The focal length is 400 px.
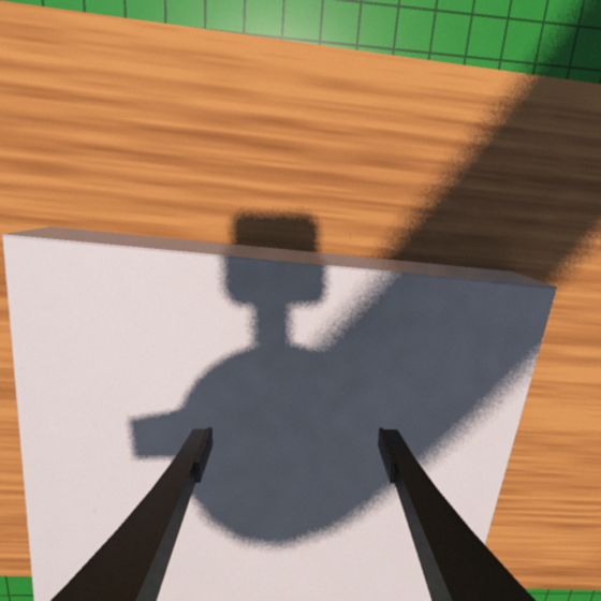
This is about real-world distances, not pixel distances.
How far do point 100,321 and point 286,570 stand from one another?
139mm

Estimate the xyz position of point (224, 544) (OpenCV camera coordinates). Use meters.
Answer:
(-0.034, 0.108, 0.177)

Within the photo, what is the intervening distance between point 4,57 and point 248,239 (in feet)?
0.371

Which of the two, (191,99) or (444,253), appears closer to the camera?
(191,99)

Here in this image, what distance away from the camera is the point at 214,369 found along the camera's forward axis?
154mm

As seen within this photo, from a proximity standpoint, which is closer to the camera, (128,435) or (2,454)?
(128,435)

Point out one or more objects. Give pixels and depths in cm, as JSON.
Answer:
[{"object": "box", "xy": [268, 400], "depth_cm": 15.9}]

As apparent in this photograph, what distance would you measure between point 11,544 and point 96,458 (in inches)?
4.13

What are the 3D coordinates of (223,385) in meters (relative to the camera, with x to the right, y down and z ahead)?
(-0.030, 0.033, 0.156)

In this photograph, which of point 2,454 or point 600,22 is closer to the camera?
point 600,22

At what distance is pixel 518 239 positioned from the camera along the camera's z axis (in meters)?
0.182

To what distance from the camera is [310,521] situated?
0.176 metres

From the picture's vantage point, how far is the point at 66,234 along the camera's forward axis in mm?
151

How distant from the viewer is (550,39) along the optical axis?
161mm

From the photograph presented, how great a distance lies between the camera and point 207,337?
0.494 ft

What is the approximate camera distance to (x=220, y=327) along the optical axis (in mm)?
150

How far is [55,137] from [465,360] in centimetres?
18.6

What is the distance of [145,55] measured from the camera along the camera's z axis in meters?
0.153
